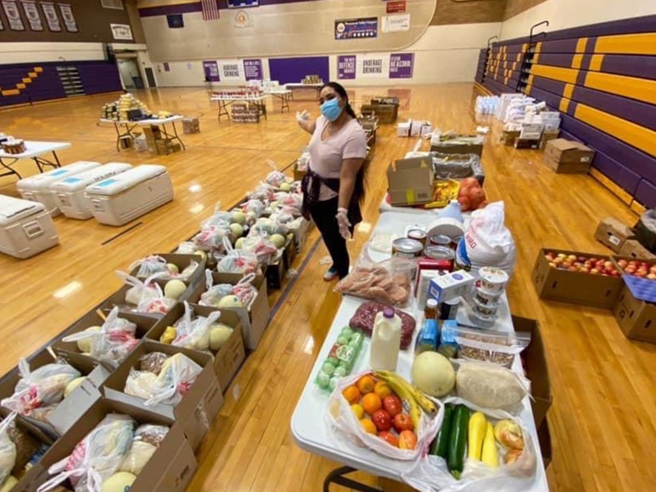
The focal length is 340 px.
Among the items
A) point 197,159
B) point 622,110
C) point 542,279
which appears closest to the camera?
point 542,279

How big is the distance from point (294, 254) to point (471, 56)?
15.9m

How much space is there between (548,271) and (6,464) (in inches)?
122

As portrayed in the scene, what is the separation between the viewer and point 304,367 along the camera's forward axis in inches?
81.6

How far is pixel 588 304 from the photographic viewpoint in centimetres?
245

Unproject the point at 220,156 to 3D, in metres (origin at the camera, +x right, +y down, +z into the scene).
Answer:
(-1.97, -1.64, 6.18)

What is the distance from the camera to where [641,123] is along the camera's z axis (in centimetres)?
372

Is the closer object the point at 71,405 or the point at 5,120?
the point at 71,405

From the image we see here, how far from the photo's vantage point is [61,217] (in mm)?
4114

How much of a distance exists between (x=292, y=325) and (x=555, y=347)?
1678 millimetres

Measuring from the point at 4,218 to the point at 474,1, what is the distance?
17209 mm

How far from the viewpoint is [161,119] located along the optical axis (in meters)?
5.96

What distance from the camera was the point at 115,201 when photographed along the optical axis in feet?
12.2

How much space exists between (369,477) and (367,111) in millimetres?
8152

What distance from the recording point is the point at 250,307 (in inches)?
82.3

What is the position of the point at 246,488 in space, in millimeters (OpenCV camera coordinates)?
(-361, 1076, 1502)

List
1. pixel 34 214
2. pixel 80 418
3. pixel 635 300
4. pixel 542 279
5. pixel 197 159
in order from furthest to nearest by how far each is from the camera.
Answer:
pixel 197 159 → pixel 34 214 → pixel 542 279 → pixel 635 300 → pixel 80 418

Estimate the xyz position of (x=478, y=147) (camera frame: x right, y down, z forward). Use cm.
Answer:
(172, -113, 394)

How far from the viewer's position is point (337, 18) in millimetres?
15579

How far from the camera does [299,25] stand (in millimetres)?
16110

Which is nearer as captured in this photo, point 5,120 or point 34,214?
point 34,214

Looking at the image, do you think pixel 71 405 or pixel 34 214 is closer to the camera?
pixel 71 405

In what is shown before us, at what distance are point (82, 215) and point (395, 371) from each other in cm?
436
